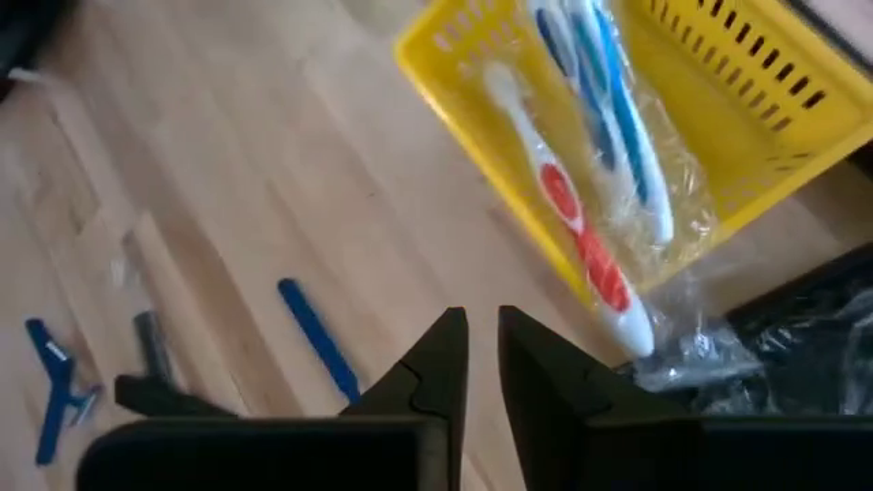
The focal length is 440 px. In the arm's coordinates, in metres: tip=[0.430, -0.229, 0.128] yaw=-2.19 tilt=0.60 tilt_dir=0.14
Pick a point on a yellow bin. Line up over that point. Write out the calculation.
Yellow bin: at (768, 97)
Going straight down, the gripper lands at: (571, 297)
Error right in the image ~ 0.081 m
Error up in the image ~ 0.081 m
Image right, in the arm's axes = (cos(yaw), sin(yaw)) = (cos(-2.19), sin(-2.19)) = (-0.580, -0.814)
Image up, in the arm's axes = (-sin(yaw), cos(yaw)) = (0.814, -0.580)
Move = error right * image right + error up * image up = 0.081 * (-0.580, -0.814) + 0.081 * (0.814, -0.580) = (0.019, -0.113) m
New position = tip + move = (0.430, -0.229) + (0.019, -0.113) = (0.449, -0.342) m
Length of the move = sqrt(0.019**2 + (-0.113)**2) = 0.115 m
Lined up before the move (within 0.02 m)? 0.115 >= 0.02, so no
